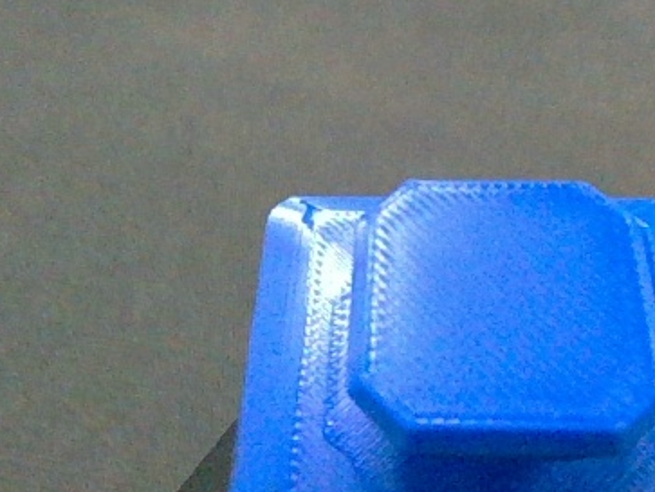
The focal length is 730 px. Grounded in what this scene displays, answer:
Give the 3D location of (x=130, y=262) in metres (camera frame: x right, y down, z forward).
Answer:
(-0.071, 0.006, 0.273)

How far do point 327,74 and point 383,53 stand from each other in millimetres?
34

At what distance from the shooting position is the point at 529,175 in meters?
0.295

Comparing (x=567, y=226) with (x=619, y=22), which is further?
(x=619, y=22)

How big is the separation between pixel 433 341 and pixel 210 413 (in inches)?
6.95

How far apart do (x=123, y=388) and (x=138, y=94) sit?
6.56 inches

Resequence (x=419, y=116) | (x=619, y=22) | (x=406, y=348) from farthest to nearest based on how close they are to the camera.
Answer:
(x=619, y=22), (x=419, y=116), (x=406, y=348)

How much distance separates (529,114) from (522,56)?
0.167 feet

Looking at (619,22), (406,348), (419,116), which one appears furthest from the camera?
(619,22)

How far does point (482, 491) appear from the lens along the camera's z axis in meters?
0.060

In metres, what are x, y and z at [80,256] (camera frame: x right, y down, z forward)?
(-0.090, 0.004, 0.276)

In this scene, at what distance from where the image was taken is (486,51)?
364 millimetres

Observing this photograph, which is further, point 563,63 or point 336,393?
point 563,63

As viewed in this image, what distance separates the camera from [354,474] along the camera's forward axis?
6.1 centimetres

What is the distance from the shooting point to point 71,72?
368 millimetres

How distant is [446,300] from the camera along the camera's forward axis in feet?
0.204

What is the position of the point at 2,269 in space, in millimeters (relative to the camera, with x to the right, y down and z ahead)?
(-117, 9, 275)

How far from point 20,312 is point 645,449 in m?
0.239

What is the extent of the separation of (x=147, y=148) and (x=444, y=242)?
0.272 metres

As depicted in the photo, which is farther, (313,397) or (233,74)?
(233,74)

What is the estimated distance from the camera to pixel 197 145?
32.0 centimetres

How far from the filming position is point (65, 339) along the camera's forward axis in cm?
24.9

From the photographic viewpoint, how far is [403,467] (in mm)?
60
